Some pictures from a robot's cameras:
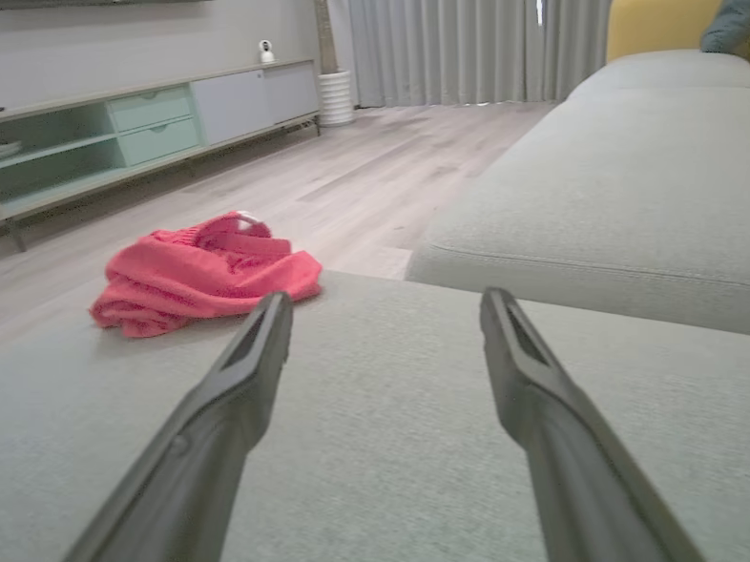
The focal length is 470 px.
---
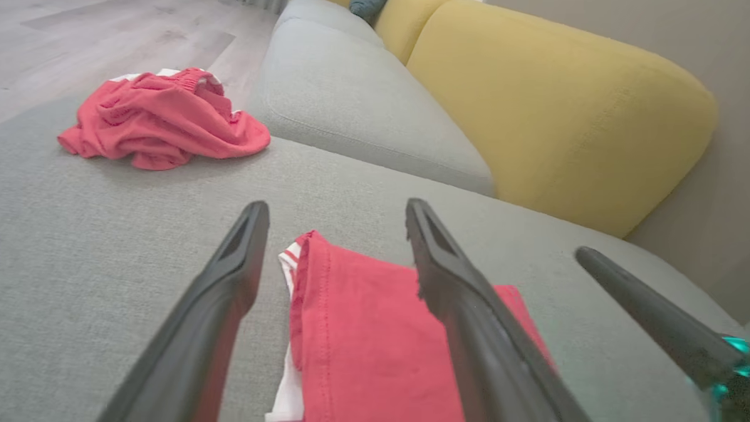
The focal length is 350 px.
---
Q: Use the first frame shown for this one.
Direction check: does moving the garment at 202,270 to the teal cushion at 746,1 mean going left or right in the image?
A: right
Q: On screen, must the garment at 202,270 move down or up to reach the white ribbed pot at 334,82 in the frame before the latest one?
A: up
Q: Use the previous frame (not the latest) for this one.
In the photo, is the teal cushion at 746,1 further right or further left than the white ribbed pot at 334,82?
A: right
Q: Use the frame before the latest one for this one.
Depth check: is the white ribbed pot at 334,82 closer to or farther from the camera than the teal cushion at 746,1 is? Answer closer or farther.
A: farther
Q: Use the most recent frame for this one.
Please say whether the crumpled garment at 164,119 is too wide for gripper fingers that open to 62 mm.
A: yep
